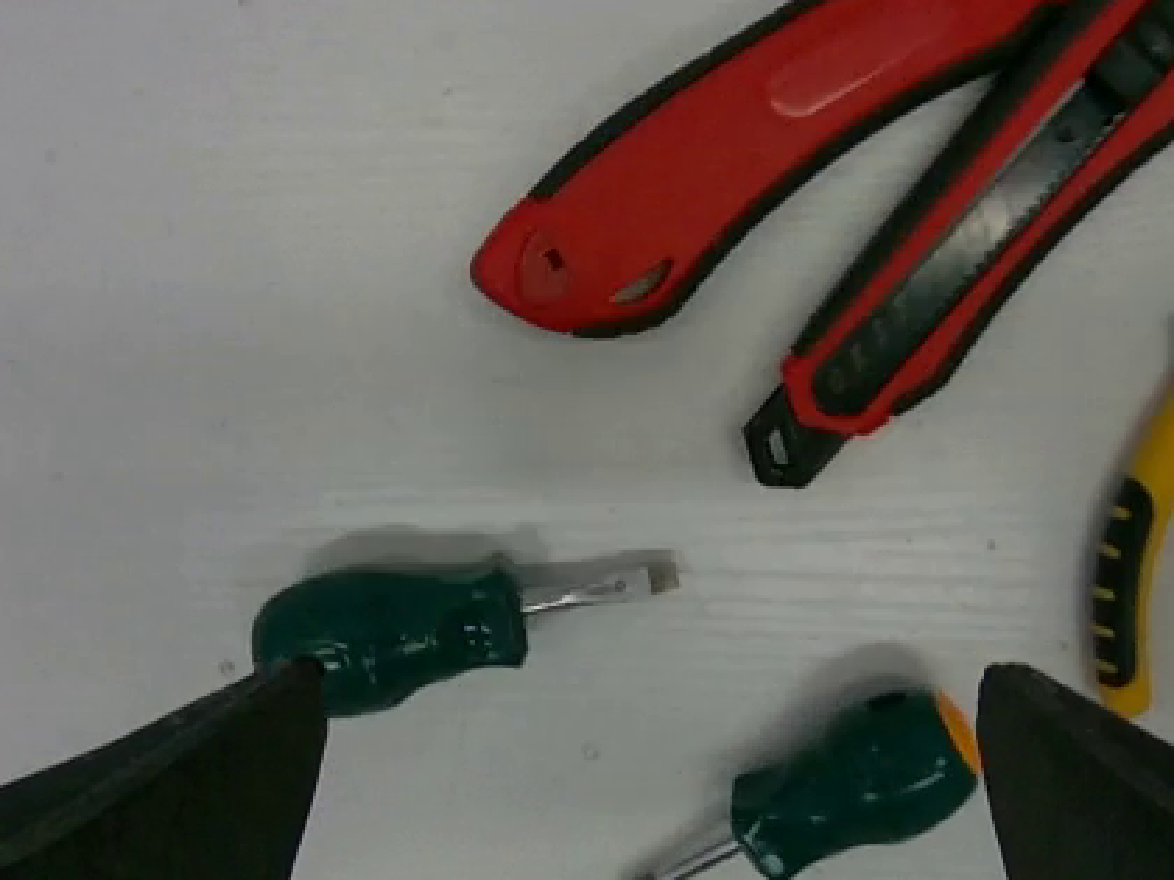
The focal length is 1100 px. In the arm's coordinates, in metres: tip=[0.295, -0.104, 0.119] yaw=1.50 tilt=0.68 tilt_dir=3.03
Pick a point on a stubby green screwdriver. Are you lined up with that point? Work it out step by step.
Stubby green screwdriver: pixel (890, 772)
Spot straight below the gripper: (652, 540)
Error right in the image ~ 0.053 m
Error up in the image ~ -0.049 m
Image right, in the arm's axes = (cos(yaw), sin(yaw)) = (cos(1.50), sin(1.50)) = (0.071, 0.997)
Image up, in the arm's axes = (-sin(yaw), cos(yaw)) = (-0.997, 0.071)
Move = error right * image right + error up * image up = 0.053 * (0.071, 0.997) + (-0.049) * (-0.997, 0.071) = (0.053, 0.049) m
Target = tip + move = (0.295, -0.104) + (0.053, 0.049) = (0.348, -0.055) m
Length of the move = sqrt(0.053**2 + 0.049**2) = 0.072 m
Lined up (within 0.02 m)? 0.072 >= 0.02, so no
